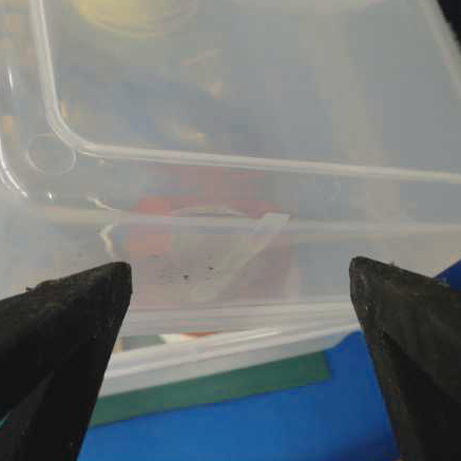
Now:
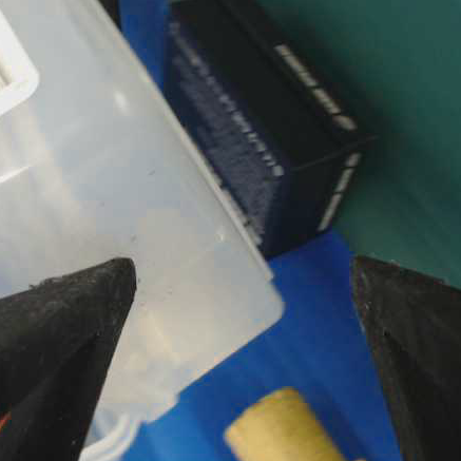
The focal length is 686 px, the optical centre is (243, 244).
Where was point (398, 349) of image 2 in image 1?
on the gripper
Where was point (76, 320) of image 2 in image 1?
on the gripper
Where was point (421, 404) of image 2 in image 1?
on the gripper
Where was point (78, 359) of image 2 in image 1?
on the gripper
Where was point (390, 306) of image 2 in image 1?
on the gripper
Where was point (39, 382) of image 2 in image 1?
on the gripper
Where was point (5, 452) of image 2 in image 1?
on the gripper
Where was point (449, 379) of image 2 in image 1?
on the gripper
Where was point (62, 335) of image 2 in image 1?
on the gripper
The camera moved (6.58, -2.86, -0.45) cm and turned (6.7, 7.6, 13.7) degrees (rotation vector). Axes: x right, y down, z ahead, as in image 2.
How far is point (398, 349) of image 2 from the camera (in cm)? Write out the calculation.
Match in image 1: it moves with the camera, so can't triangulate
Depth by eye ≈ 13.2 cm
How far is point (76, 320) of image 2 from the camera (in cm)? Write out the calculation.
Match in image 1: it moves with the camera, so can't triangulate
Depth by eye ≈ 11.9 cm
